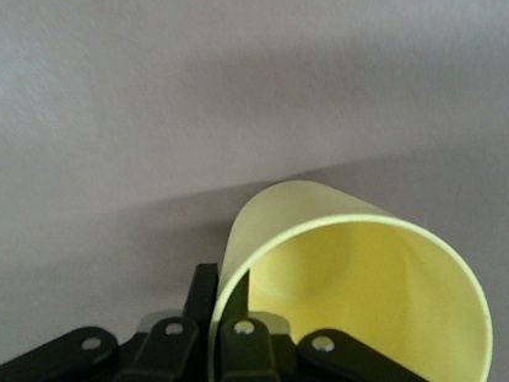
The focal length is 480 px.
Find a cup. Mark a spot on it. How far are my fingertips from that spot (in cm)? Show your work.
Where the fingertips would meet: pixel (220, 311), depth ≈ 16.4 cm
Cup: pixel (329, 261), depth ≈ 20.5 cm
Ahead = object depth − fingertip depth = 20.5 − 16.4 = 4.1 cm
Right of the fingertips ≈ 4.4 cm
Down from the fingertips ≈ -0.7 cm
Distance = √(ahead² + right² + down²) = √(4.1² + 4.4² + (-0.7)²) = 6.1 cm
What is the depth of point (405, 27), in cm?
20.8
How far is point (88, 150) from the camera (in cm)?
20.2
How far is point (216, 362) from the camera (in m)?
0.124
